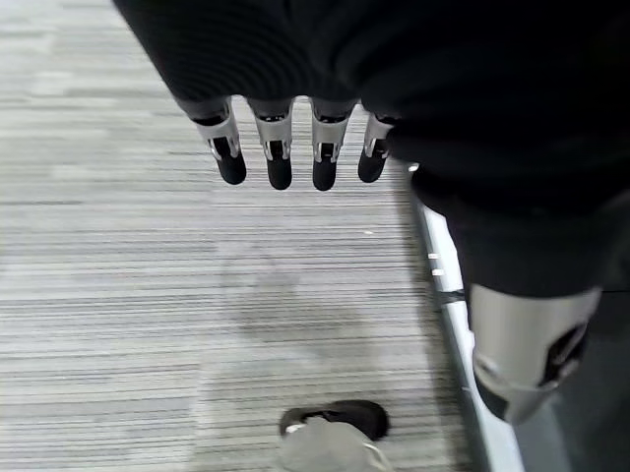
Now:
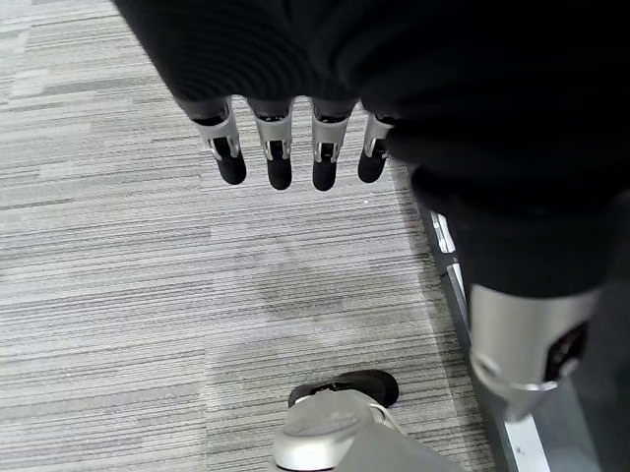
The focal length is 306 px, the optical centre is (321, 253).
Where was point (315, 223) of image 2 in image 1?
[318, 248]
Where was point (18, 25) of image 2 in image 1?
[44, 26]
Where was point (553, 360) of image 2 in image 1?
on the gripper
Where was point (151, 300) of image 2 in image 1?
[150, 309]
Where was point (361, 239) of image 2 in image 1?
[362, 268]
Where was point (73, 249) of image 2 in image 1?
[78, 251]
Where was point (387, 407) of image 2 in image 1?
[375, 438]
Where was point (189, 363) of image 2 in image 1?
[183, 377]
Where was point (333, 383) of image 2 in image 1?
[325, 411]
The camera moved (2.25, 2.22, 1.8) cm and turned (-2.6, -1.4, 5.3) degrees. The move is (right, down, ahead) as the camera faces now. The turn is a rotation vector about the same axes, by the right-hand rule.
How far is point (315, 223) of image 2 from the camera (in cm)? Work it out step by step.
Match in image 1: (318, 248)
Lens distortion: small
With the camera's turn undone = (318, 248) rotated by (2.6, 1.4, -5.3) degrees = (324, 234)
Disparity in y = 234 - 223 = 11 px
Pixels from centre = 234 - 253 = -19 px
Depth = (focal length · move down - pixels from centre · move ahead) / disparity = (306 · 2.22 - (-19) · 1.8) / 11 = (679.32 - (-34.2)) / 11 = 713.52 / 11 = 64.9 cm
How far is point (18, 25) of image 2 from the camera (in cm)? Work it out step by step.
Match in image 1: (44, 26)
Lens distortion: too large to triangulate
Depth by eye ≈ 84.6 cm
